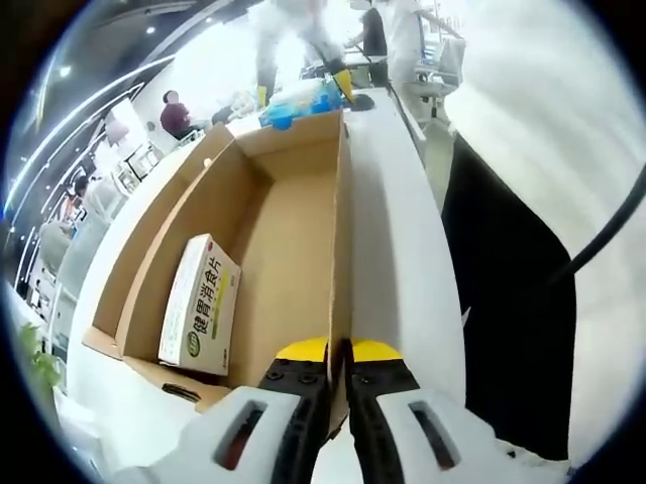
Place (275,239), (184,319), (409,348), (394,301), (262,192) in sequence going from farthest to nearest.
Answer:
(262,192), (275,239), (394,301), (409,348), (184,319)

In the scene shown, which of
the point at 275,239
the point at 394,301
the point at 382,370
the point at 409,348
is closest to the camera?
the point at 382,370

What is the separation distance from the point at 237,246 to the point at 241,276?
0.153ft

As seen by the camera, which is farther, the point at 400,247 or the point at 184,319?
the point at 400,247

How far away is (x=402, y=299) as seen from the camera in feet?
0.571

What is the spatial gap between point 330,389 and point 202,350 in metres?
0.121

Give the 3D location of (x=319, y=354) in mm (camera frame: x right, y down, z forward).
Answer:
(-7, 48, 86)

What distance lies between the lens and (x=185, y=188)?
304mm

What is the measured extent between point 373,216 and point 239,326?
0.599ft

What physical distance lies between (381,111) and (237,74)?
3209 mm

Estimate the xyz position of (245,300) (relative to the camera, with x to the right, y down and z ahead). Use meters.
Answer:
(-0.090, 0.055, 0.198)

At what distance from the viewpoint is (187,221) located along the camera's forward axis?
17.2 cm

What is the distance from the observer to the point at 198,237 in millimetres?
170

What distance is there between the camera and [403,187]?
25.4cm

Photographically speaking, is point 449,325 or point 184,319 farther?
point 449,325

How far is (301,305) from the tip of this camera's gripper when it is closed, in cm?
6.6

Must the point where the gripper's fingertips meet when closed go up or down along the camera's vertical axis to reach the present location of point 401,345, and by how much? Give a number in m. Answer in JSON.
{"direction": "down", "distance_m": 0.028}

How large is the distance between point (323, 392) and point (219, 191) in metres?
0.237

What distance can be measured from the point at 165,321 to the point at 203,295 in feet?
0.138

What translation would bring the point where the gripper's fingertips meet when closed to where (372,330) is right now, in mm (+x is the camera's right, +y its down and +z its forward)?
(34, 18, 40)

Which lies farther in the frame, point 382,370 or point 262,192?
point 262,192

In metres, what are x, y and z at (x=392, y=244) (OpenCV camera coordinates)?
(0.057, -0.002, 0.209)

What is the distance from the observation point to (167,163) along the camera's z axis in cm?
69.1

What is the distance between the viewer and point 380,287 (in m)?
0.185

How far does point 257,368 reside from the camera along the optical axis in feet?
0.509

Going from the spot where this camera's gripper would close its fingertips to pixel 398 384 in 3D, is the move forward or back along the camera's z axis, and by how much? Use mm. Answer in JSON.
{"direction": "back", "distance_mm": 63}

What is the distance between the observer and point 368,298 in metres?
0.181
